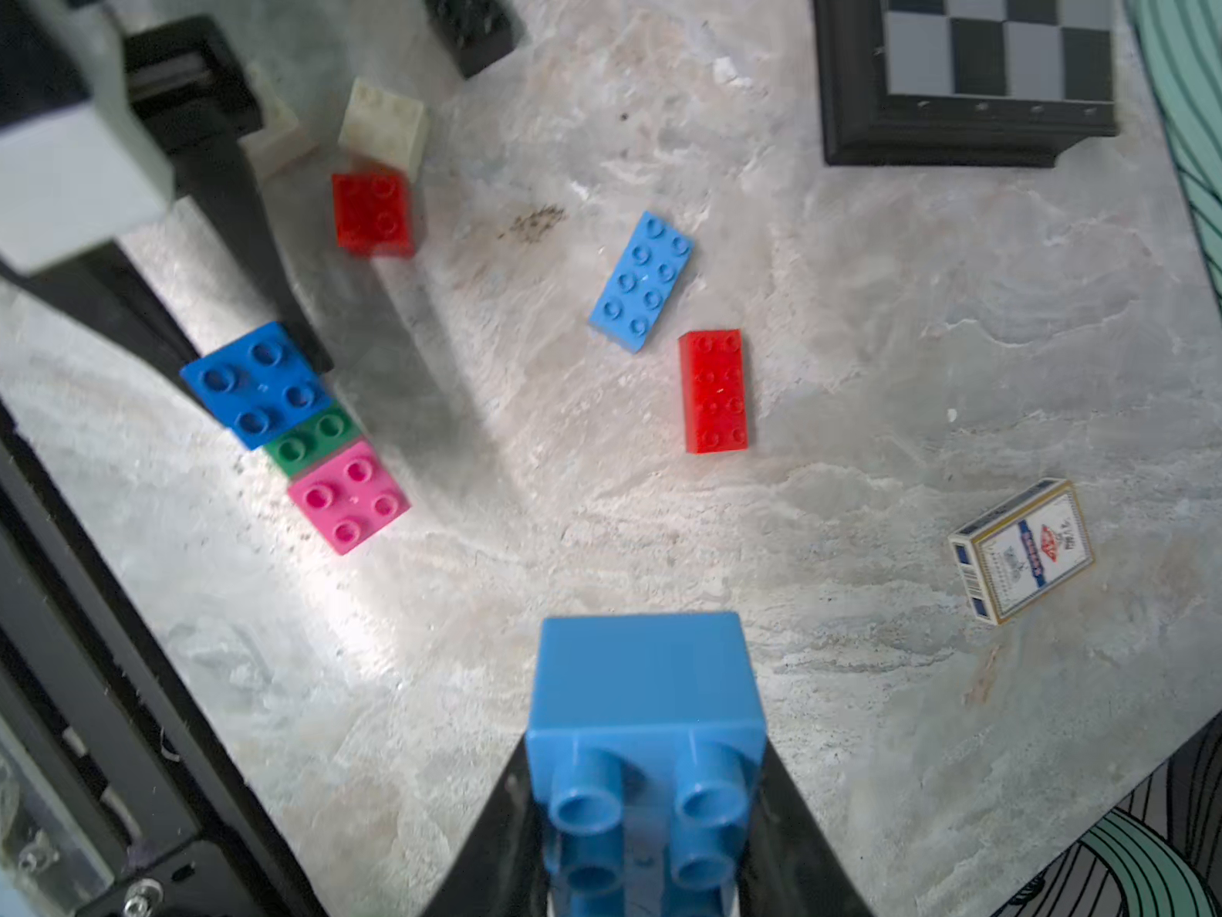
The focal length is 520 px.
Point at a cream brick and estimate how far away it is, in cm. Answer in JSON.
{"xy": [384, 120], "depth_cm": 24.6}
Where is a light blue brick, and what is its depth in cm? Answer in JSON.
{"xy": [641, 689], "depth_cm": 7.6}
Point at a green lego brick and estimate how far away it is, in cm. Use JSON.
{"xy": [308, 441], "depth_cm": 18.8}
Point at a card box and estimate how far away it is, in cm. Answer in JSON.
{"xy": [1023, 549], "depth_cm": 34.1}
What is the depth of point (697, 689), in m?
0.076
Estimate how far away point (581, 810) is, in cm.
7.0
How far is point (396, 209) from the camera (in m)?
0.249
